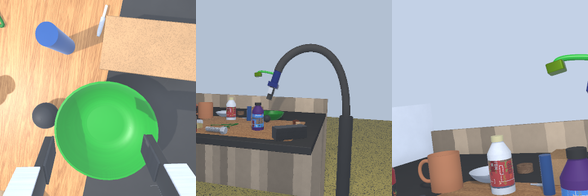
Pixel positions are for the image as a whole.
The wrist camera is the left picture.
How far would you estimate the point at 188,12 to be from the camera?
0.235 m

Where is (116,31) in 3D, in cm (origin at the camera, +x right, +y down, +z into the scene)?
(2.1, -7.9, 18.8)

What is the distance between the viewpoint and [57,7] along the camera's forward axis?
0.247 meters

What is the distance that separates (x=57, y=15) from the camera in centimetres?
24.8

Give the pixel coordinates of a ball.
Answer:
[44,115]

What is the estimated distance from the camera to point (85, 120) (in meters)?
0.269

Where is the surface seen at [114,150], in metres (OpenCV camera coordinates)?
(0.027, 0.089, 0.268)

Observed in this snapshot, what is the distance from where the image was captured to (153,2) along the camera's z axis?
0.236 metres

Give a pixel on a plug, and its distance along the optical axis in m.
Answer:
(101, 22), 0.239 m

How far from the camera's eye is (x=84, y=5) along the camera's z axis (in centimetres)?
24.3

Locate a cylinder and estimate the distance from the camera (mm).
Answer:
[54,38], 171 mm

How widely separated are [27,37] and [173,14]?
23.2 cm

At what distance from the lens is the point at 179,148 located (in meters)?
0.270

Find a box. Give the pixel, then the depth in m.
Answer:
(159,48), 0.188 m

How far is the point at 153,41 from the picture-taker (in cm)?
18.7

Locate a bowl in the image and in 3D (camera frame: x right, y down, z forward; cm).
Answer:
(104, 129), at (1.1, 5.4, 27.0)
